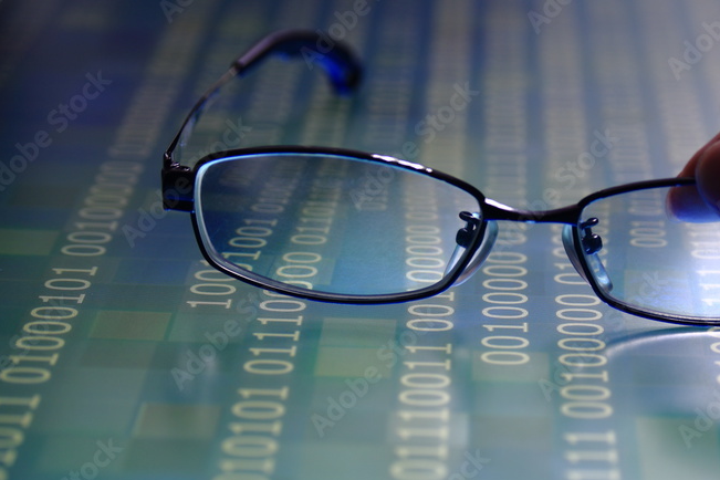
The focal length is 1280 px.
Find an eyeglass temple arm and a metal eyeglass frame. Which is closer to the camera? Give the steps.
Eyeglass temple arm: pixel (244, 63), depth ≈ 27.4 cm
Metal eyeglass frame: pixel (488, 207), depth ≈ 22.2 cm
Depths: 22.2 < 27.4
Closer to the camera: metal eyeglass frame
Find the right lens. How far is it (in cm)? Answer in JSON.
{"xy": [334, 225], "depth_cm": 23.1}
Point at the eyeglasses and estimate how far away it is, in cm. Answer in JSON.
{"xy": [456, 225], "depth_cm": 22.7}
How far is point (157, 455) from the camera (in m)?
0.191
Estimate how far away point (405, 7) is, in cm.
32.6
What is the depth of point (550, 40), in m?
0.311
